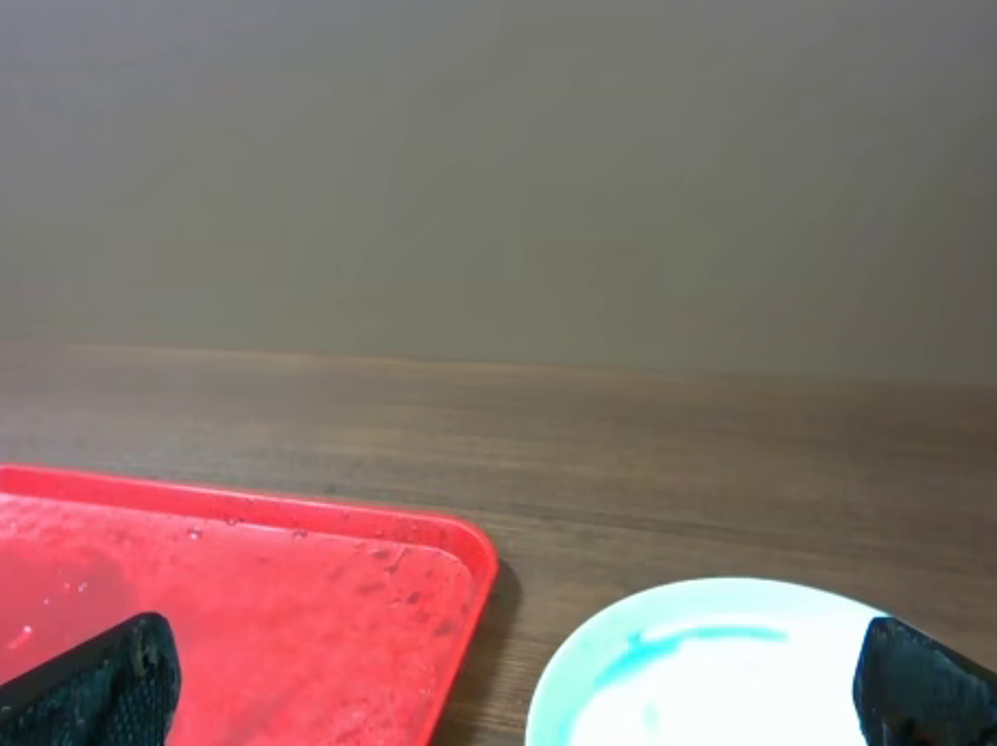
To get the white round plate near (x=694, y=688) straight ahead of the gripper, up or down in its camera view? down
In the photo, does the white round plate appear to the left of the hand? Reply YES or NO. NO
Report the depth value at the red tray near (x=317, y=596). approximately 372 mm
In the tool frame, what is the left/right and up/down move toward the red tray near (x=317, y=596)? left by 107 mm / down by 183 mm
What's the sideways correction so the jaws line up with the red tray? left by 107 mm
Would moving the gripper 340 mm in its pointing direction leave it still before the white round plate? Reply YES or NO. NO
